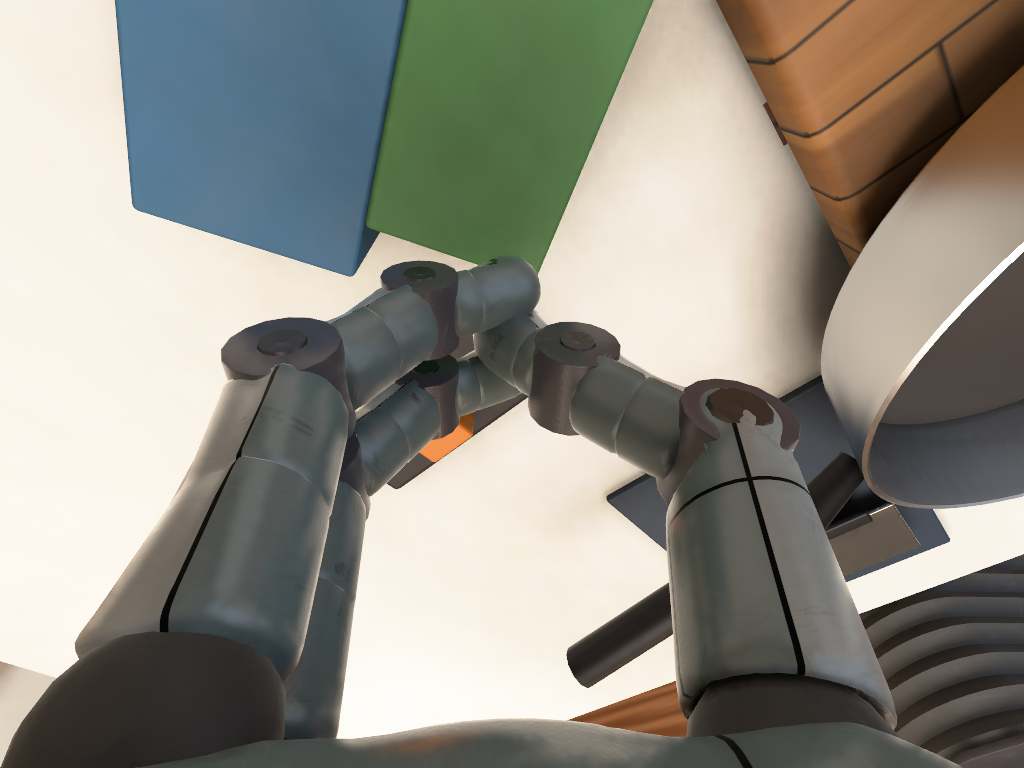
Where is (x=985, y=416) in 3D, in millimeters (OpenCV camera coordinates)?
(272, 19, 279)

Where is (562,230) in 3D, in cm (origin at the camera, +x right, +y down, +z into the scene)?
(2.3, -7.0, 22.0)

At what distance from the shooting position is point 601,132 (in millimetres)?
197

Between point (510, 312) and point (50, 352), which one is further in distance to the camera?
point (50, 352)

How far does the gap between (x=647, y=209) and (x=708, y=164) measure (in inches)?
1.16

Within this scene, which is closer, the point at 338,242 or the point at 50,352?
the point at 338,242

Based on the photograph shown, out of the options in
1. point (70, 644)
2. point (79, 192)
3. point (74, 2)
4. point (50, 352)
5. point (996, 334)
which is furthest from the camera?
point (70, 644)

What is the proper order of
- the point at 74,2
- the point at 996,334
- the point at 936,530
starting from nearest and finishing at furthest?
1. the point at 74,2
2. the point at 996,334
3. the point at 936,530

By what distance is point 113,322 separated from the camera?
0.24m

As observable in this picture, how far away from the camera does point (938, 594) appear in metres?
0.59

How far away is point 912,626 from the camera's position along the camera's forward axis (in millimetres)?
582

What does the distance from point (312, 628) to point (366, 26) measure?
0.464ft

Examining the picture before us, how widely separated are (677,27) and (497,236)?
106 mm

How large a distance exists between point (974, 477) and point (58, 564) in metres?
0.60

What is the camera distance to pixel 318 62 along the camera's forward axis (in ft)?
0.43

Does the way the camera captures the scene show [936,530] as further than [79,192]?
Yes

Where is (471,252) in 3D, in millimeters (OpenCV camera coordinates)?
(-14, -44, 163)

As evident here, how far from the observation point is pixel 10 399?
0.27m

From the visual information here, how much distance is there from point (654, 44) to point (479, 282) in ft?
0.47

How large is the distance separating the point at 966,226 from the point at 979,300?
9.8cm

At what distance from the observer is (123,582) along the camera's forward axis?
4.5cm

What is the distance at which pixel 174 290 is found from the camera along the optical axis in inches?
9.19

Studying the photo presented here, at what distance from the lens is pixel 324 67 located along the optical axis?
0.434 ft
